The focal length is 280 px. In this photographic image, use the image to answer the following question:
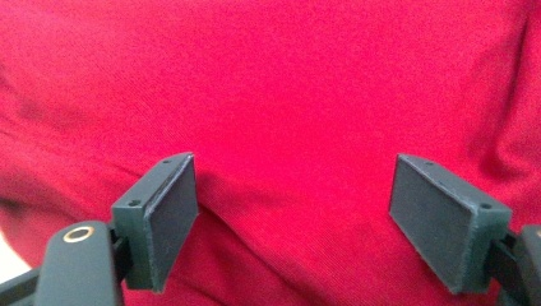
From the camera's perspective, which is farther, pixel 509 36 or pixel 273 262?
pixel 509 36

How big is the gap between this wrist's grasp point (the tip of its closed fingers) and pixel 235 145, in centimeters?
3.8

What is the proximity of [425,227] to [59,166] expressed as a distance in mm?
147

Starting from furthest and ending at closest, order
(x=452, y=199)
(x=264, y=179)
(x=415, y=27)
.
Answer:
(x=415, y=27)
(x=264, y=179)
(x=452, y=199)

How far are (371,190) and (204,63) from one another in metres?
0.116

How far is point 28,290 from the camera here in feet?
0.191

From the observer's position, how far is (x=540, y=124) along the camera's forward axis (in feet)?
0.402

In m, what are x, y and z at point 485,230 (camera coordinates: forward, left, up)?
(0.065, -0.051, -0.018)

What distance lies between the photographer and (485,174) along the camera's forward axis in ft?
0.402

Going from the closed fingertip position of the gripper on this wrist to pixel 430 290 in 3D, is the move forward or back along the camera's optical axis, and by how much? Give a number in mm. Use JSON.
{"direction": "back", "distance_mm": 20}

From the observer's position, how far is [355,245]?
0.102 m

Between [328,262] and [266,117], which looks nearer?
[328,262]

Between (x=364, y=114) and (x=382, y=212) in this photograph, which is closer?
(x=382, y=212)

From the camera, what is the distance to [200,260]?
0.107 meters

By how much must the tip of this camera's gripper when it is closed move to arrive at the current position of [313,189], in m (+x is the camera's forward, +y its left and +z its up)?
(0.007, -0.009, -0.008)

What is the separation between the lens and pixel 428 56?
16.1 centimetres

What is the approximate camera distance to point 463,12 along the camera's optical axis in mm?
170

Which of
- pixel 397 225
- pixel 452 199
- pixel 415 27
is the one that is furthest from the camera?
pixel 415 27

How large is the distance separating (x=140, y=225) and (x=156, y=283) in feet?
0.054

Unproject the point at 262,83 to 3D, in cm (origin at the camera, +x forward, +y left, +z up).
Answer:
(15.7, 0.5, 4.0)

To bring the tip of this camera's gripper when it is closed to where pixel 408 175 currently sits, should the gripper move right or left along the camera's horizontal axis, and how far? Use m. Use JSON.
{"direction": "right", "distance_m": 0.036}

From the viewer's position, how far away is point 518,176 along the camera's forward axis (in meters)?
0.114

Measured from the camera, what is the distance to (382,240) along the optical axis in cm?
10.1

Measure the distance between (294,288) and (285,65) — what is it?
11.8 centimetres

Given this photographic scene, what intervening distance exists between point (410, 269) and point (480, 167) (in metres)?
0.066

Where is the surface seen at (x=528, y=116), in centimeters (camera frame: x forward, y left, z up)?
(12.6, -11.8, 1.7)

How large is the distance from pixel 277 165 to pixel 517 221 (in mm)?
95
